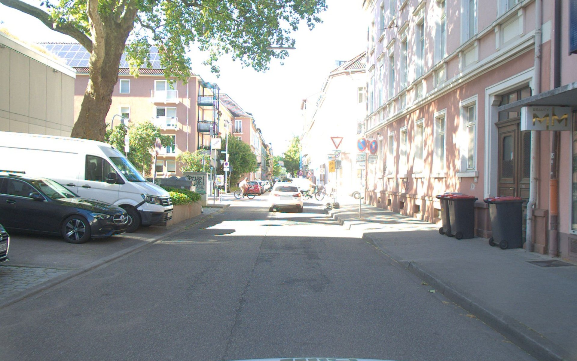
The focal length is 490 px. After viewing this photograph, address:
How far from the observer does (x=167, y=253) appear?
423 inches

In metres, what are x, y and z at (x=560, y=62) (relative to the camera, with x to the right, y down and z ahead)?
(5.01, -2.05, 9.08)

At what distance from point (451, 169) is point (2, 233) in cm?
1217

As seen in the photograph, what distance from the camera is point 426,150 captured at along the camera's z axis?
17916 millimetres

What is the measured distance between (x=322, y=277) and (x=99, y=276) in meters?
3.75

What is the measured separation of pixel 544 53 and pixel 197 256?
8.16m

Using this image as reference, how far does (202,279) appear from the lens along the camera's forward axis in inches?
301

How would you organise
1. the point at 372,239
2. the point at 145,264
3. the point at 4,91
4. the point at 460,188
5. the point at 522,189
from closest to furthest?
the point at 145,264 → the point at 522,189 → the point at 372,239 → the point at 460,188 → the point at 4,91

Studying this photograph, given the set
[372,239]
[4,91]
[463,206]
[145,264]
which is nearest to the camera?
[145,264]

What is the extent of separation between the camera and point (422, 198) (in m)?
18.0

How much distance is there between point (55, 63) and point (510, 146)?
913 inches

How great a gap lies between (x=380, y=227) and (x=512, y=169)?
193 inches

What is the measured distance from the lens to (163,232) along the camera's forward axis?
1482 centimetres

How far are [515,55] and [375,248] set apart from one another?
5.32m

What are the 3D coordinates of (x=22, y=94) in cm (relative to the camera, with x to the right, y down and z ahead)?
(-1267, -372, 2266)

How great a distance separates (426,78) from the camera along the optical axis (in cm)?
1799

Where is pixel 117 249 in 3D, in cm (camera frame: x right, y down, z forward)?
(-402, 157, 1113)

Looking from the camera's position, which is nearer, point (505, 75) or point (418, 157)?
point (505, 75)

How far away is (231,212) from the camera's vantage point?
25709 millimetres

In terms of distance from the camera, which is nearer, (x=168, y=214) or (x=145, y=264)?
(x=145, y=264)

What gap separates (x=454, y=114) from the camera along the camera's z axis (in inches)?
587

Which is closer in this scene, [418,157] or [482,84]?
[482,84]

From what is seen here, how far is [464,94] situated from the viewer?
46.4ft
